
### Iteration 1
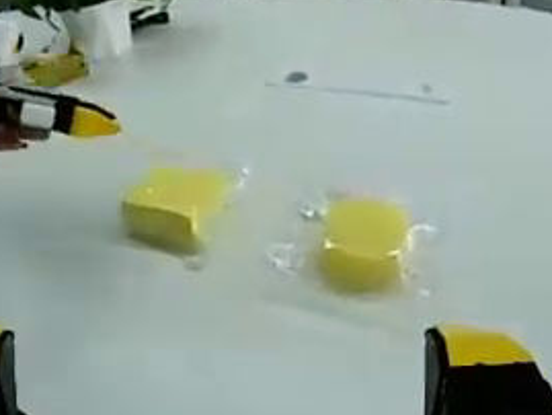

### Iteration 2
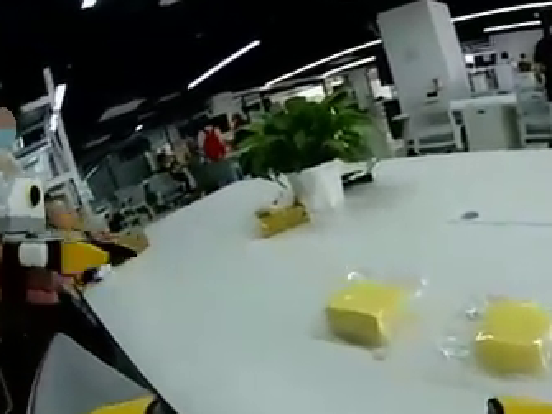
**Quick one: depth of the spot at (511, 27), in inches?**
186.6 inches.

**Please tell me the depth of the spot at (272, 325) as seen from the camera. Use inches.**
The camera is 19.7 inches from the spot at (272, 325).

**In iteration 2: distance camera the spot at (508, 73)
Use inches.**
It's about 175.4 inches away.

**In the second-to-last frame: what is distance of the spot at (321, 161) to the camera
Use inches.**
That's 20.0 inches.

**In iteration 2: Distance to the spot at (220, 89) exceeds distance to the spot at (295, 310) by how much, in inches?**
Close to 236.1 inches.

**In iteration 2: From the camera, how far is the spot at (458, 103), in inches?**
That's 122.4 inches.

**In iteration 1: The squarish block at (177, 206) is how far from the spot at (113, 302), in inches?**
Estimated: 4.3 inches.

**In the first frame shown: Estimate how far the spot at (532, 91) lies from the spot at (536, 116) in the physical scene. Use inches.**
~3.4 inches

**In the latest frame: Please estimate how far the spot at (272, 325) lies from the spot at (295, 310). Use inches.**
About 1.7 inches, straight-line.

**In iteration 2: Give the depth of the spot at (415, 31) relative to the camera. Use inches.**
Depth: 200.5 inches.

